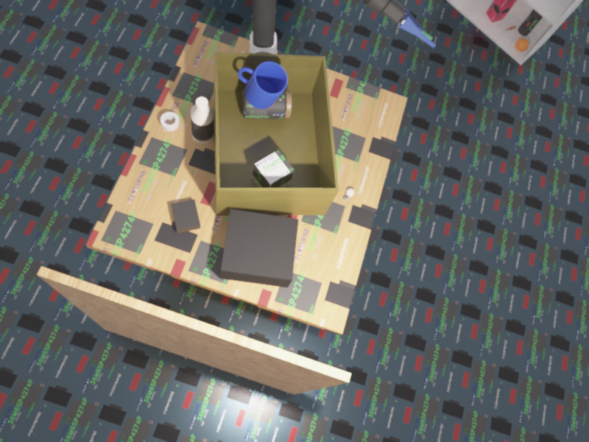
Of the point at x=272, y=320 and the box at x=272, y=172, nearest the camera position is the box at x=272, y=172.
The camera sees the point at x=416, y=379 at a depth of 2.0 m.
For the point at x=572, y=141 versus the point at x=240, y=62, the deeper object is the point at x=572, y=141.
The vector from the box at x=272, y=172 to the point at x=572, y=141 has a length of 1.8 m.
